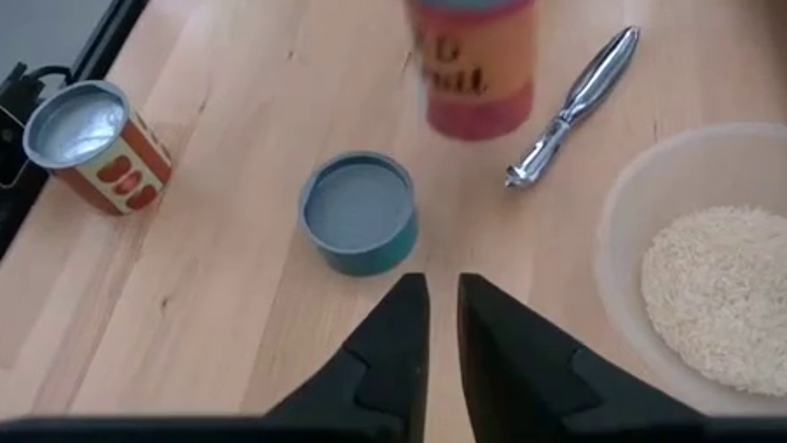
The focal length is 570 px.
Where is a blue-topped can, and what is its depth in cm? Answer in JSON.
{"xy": [356, 213], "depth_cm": 31.5}
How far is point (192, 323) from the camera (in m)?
0.323
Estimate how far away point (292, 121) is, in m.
0.386
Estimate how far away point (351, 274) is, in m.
0.323
